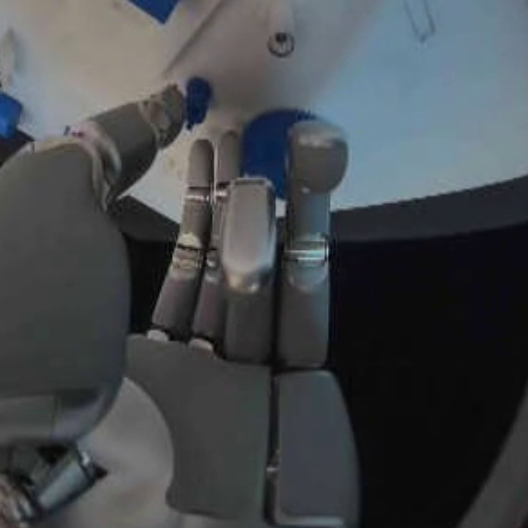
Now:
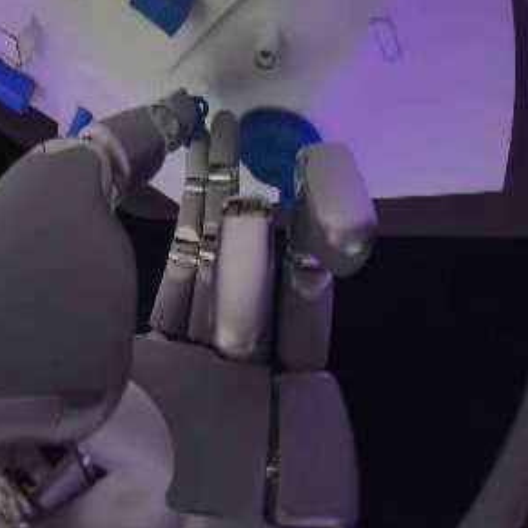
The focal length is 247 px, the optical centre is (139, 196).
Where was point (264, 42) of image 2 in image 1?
[277, 23]
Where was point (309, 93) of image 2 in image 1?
[328, 86]
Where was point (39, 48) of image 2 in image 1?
[19, 64]
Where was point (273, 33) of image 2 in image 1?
[287, 11]
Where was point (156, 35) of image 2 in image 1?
[147, 32]
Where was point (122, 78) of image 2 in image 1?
[111, 90]
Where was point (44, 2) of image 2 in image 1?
[19, 10]
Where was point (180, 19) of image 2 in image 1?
out of view
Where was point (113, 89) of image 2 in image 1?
[102, 104]
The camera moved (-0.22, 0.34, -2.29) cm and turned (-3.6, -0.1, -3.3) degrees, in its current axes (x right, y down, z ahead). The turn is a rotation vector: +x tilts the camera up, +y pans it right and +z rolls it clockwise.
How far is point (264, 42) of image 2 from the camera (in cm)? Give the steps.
In image 1: (277, 23)
Lens distortion: too large to triangulate
Depth ≈ 8.7 cm
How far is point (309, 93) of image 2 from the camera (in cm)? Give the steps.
In image 1: (328, 86)
Lens distortion: too large to triangulate
Depth ≈ 10.7 cm
